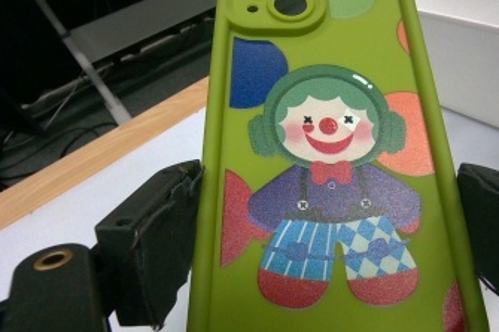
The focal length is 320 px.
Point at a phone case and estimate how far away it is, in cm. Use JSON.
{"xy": [334, 264], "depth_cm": 7.7}
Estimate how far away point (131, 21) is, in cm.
143.6
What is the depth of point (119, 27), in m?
1.42
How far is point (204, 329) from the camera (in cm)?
7.0
